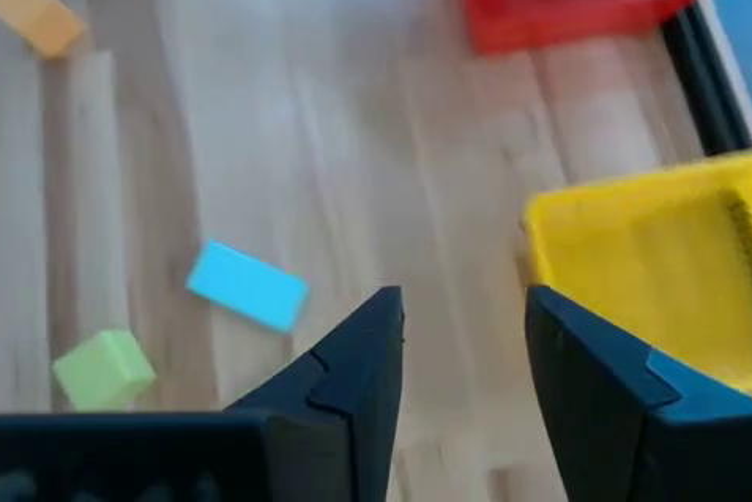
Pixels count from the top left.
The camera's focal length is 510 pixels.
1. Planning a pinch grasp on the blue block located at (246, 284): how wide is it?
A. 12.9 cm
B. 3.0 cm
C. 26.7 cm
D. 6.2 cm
B
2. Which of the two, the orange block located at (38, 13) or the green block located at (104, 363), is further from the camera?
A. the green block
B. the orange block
B
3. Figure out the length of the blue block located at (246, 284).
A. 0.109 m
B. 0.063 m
B
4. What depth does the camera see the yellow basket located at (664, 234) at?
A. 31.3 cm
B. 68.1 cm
A
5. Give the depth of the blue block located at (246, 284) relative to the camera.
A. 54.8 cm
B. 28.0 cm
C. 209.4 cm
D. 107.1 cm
B
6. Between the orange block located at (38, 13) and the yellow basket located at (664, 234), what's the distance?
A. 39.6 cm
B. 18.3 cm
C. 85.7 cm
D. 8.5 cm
A
